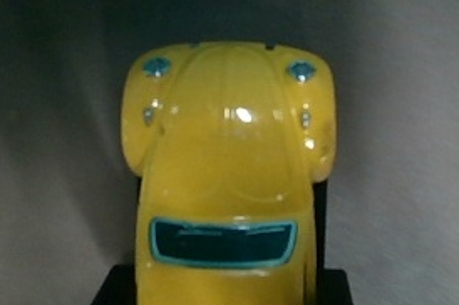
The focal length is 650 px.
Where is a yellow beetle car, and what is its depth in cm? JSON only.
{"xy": [226, 121], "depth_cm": 13.9}
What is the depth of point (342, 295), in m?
0.14
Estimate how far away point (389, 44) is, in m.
0.16
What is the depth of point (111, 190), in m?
0.17
